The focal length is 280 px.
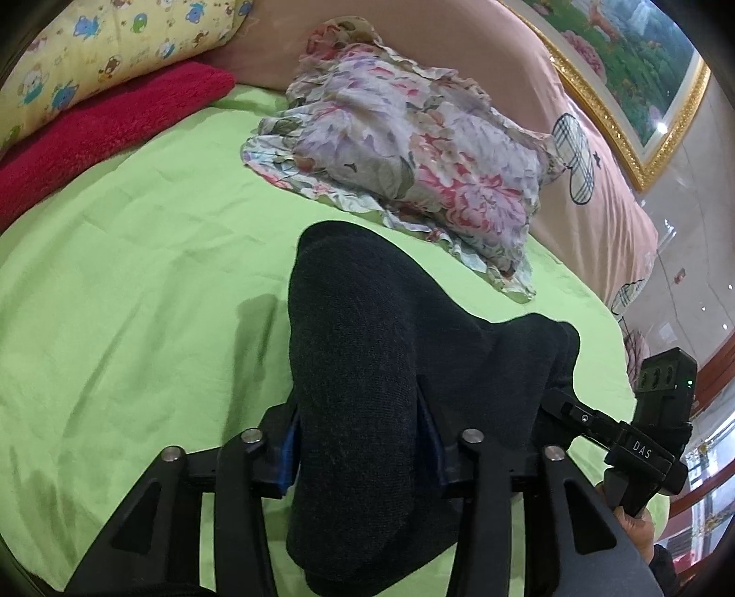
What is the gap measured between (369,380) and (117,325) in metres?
0.142

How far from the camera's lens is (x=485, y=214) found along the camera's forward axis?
1.095 ft

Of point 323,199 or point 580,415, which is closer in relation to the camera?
point 580,415

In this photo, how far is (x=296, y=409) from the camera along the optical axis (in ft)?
0.307

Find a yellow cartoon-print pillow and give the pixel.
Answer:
(104, 51)

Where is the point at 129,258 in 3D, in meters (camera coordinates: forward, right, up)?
(0.139, -0.152, 0.034)

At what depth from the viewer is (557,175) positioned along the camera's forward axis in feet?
1.283

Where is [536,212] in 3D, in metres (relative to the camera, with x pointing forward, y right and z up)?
(0.433, 0.325, 0.181)

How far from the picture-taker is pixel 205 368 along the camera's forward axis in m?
0.135

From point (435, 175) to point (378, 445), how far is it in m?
0.313

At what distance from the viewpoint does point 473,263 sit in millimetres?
359

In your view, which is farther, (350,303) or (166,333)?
(166,333)

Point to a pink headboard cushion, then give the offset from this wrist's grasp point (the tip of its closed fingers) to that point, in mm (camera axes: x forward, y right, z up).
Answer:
(574, 137), offset (223, 411, 366)

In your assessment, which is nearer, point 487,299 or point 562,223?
point 487,299

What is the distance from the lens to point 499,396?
0.134 metres

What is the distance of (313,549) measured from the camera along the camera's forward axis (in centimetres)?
6.8

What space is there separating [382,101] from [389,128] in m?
0.043

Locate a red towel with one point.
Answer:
(92, 137)

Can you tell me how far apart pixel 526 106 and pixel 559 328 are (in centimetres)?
37.0

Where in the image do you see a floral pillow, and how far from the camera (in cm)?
(414, 150), 29.3 cm

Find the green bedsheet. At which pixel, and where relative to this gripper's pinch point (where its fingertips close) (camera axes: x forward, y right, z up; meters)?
(138,275), offset (0.007, -0.139, 0.056)

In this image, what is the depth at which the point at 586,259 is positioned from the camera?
536mm

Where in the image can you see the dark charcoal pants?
(367, 367)
